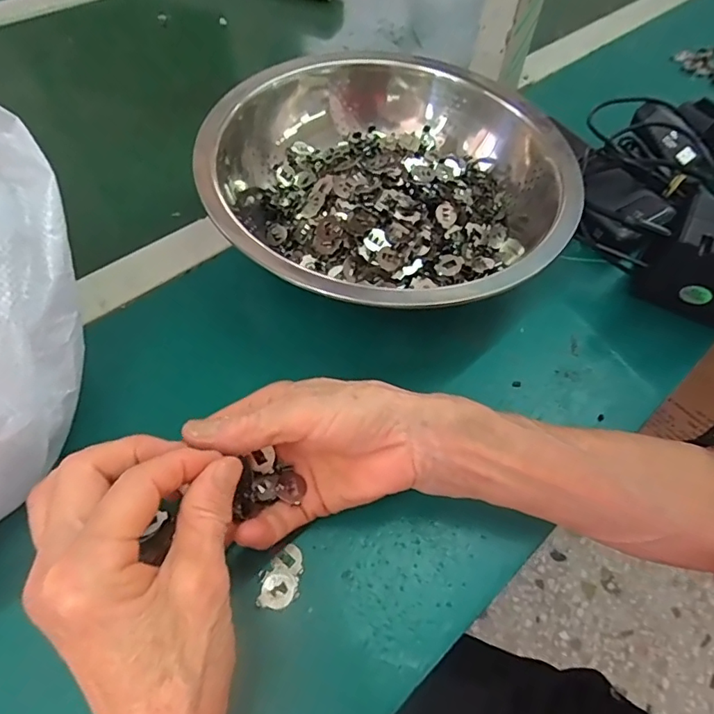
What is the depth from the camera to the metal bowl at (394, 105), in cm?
39.8
